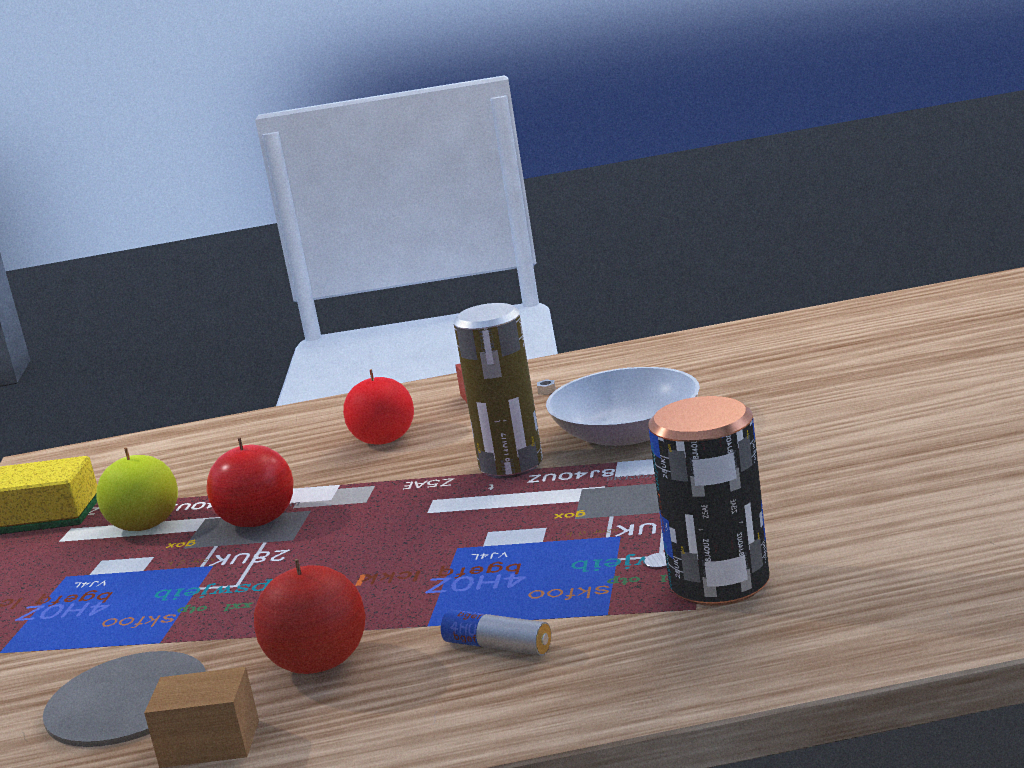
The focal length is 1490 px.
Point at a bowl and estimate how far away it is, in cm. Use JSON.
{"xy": [618, 403], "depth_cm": 128.8}
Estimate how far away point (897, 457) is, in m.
1.12
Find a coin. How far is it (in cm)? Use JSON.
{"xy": [656, 561], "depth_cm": 102.0}
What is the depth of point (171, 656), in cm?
99.5
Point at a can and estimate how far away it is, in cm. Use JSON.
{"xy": [709, 499], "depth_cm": 92.4}
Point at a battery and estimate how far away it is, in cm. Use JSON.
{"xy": [496, 632], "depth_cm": 93.3}
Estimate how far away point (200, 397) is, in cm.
381.6
